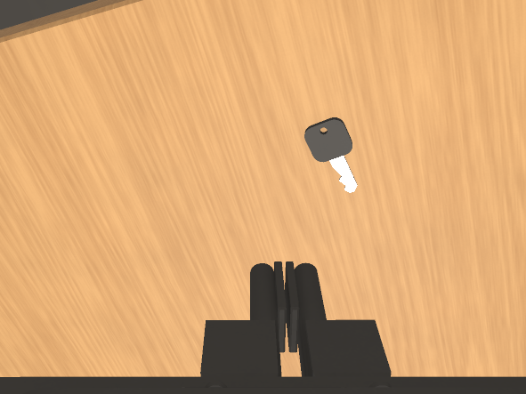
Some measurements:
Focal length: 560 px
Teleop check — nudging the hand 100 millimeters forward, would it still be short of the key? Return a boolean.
True
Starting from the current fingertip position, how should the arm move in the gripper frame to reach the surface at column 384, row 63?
Right by 56 millimeters, up by 31 millimeters and forward by 138 millimeters.
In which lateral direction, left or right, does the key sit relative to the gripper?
Right.
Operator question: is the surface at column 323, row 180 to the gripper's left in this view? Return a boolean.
False
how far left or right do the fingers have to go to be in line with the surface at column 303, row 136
Right by 20 millimeters.
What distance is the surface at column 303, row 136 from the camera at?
Roughly 303 millimeters.
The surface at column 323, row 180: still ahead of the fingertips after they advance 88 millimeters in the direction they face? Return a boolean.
True
